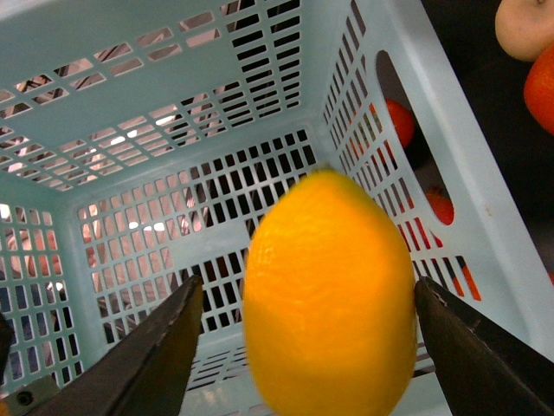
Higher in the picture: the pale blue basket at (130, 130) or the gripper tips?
the pale blue basket at (130, 130)
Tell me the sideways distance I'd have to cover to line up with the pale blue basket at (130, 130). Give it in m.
0.143 to the left
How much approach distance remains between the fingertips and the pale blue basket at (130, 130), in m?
0.233
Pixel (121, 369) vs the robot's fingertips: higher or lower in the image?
lower
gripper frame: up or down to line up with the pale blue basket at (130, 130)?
down
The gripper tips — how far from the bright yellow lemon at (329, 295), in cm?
1.2
